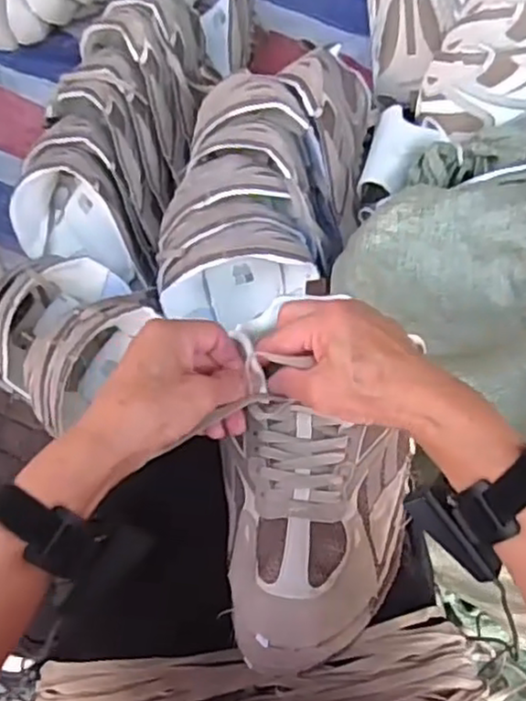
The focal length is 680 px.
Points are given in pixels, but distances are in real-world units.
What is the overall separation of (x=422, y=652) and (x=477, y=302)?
1.297 feet

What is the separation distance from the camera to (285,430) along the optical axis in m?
0.457

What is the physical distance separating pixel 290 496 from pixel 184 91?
0.575 meters

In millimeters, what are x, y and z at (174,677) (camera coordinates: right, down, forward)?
(-59, 221, 419)

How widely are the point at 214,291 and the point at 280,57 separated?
351 mm

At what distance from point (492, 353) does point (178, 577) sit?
0.379 m

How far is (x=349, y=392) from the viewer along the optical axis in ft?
1.294

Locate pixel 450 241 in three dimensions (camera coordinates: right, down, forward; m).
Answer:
(0.191, -0.101, 0.715)

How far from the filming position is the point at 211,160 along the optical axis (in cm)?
79.2

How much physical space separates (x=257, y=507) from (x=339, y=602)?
83mm

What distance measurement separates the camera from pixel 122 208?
0.801 metres

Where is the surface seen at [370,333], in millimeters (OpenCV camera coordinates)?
(62, -5, 397)

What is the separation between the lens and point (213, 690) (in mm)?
422

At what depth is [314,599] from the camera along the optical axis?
412mm

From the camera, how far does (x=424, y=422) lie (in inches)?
14.80

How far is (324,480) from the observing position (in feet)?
1.464

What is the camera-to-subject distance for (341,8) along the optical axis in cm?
99.6
